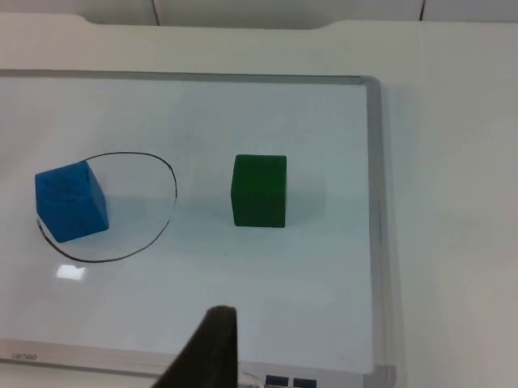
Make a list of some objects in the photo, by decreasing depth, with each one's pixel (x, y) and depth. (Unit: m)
- blue cube: [70, 201]; 0.438 m
- green cube: [258, 191]; 0.429 m
- whiteboard: [301, 293]; 0.422 m

